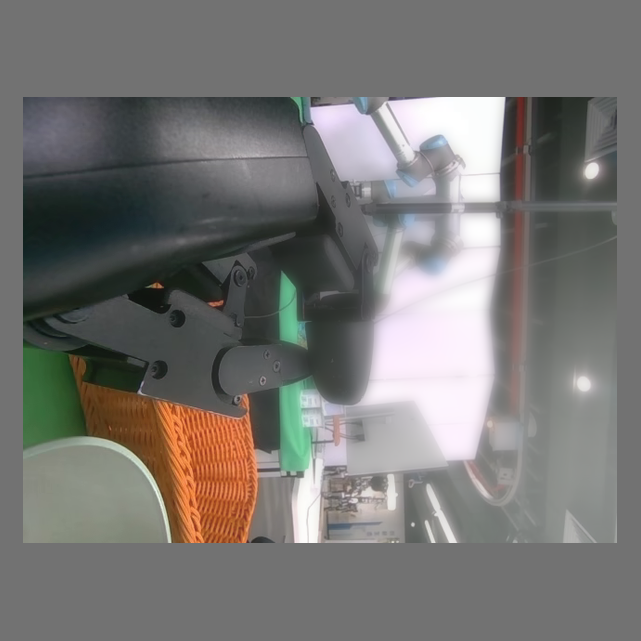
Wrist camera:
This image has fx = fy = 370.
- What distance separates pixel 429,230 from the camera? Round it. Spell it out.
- one hundred seventy-four centimetres
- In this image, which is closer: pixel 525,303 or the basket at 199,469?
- the basket at 199,469
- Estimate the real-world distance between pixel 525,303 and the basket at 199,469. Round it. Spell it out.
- three hundred eighty-eight centimetres
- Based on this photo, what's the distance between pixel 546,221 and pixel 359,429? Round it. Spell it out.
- two hundred ninety-seven centimetres
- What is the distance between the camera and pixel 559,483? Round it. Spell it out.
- three hundred sixty-three centimetres
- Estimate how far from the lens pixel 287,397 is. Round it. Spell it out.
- ninety-five centimetres
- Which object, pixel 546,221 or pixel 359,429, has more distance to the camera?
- pixel 546,221
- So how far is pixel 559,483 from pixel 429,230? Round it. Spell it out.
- three hundred thirty-seven centimetres
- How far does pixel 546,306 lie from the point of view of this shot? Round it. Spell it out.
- three hundred sixty-five centimetres
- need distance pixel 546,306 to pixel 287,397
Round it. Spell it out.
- three hundred fifty-nine centimetres
